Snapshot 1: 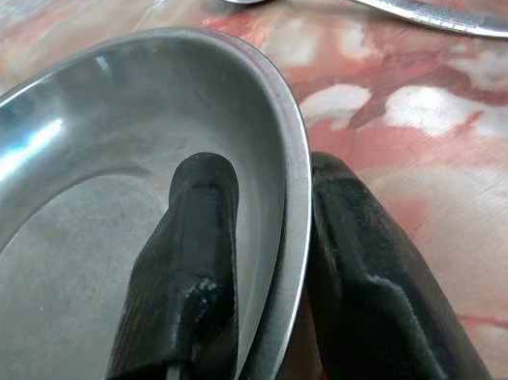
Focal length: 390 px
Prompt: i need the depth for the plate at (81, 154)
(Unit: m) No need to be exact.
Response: 0.18m.

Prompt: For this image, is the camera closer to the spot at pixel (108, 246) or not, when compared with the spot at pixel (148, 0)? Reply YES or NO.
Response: YES.

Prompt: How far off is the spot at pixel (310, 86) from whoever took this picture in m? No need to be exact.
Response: 0.16m.

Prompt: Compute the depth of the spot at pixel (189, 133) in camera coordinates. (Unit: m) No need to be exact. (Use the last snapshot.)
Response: 0.16m.

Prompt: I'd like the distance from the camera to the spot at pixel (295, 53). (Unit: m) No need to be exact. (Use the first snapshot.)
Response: 0.18m.

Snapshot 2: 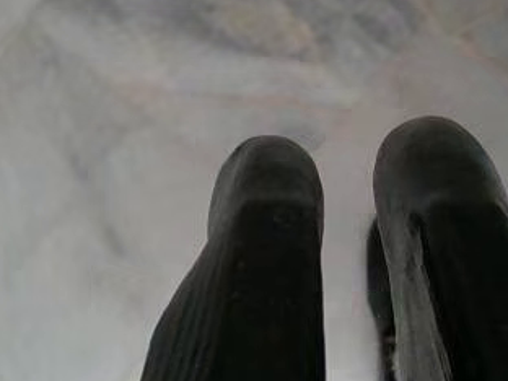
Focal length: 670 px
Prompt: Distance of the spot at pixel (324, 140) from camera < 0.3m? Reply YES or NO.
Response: NO.

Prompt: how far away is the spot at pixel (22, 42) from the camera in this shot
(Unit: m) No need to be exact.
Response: 0.69m.

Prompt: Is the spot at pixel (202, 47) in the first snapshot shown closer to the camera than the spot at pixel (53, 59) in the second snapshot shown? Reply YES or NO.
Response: YES.

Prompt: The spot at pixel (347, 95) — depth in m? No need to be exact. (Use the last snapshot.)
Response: 0.64m.

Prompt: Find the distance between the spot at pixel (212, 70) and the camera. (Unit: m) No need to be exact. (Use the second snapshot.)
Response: 0.66m.

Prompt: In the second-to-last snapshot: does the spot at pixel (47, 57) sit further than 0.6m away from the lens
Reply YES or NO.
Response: NO.

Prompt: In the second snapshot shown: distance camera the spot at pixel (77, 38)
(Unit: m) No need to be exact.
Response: 0.68m.

